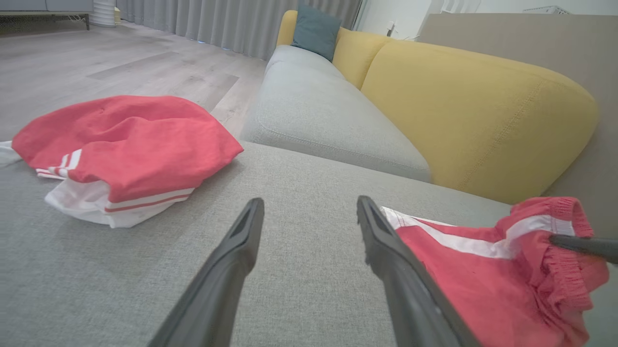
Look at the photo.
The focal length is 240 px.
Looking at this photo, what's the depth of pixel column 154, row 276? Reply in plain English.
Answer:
Its depth is about 0.179 m.
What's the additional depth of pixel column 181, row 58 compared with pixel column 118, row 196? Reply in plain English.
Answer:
Looks like 2.013 m.
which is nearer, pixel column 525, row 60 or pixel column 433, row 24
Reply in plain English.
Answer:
It looks like pixel column 525, row 60 is nearer.
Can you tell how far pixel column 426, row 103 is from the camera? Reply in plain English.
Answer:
Close to 0.864 m.
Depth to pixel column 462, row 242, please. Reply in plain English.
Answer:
Estimated at 0.284 m.
